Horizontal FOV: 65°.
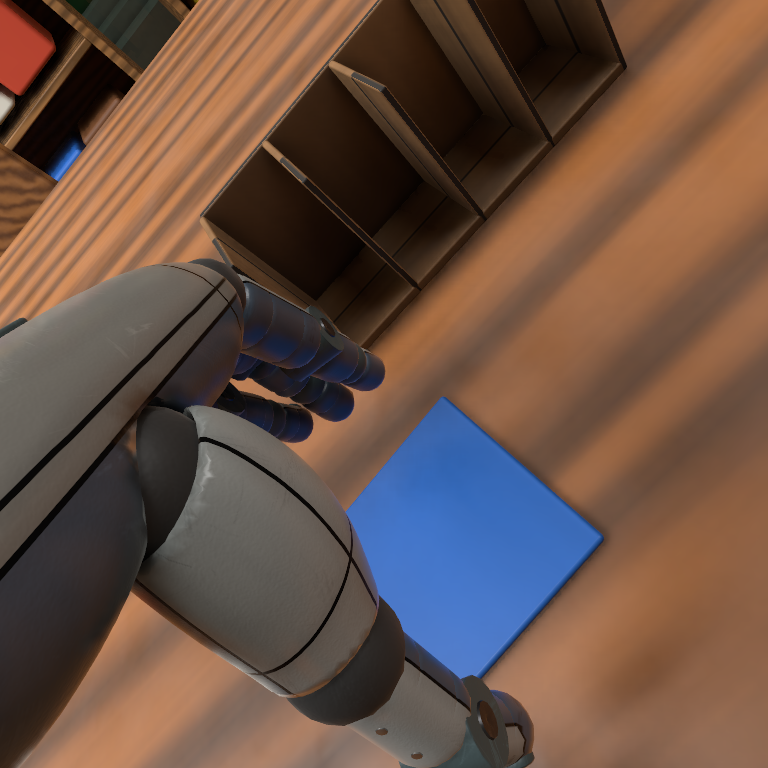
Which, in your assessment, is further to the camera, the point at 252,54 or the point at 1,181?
the point at 1,181

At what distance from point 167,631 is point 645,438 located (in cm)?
21.7

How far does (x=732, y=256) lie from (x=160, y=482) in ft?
0.590

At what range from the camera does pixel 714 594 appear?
0.493ft

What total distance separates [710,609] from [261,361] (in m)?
0.139

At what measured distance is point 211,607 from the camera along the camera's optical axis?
0.081 metres

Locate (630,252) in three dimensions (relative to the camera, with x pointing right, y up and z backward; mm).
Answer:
(85, 45, -206)

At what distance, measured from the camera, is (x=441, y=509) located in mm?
205

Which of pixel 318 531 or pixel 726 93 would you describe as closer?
pixel 318 531

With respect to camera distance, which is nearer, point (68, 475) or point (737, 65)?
point (68, 475)

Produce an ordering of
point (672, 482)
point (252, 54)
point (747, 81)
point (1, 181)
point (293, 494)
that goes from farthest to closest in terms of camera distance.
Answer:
point (1, 181) > point (252, 54) > point (747, 81) > point (672, 482) > point (293, 494)

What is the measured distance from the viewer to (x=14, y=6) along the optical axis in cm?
184.1

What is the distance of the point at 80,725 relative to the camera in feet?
0.908

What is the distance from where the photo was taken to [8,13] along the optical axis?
5.710ft

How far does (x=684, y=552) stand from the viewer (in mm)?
158

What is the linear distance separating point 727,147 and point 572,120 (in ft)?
0.212

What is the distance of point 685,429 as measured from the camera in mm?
171

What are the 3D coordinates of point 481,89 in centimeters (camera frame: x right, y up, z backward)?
(4.1, 12.4, -25.4)

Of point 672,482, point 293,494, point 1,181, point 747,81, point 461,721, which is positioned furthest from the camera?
point 1,181

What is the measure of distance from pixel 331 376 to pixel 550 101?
0.536ft

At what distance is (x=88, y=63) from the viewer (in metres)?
2.151

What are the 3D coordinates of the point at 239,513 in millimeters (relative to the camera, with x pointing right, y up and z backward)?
(-19, -17, -80)

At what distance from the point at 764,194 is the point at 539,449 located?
10.5 centimetres
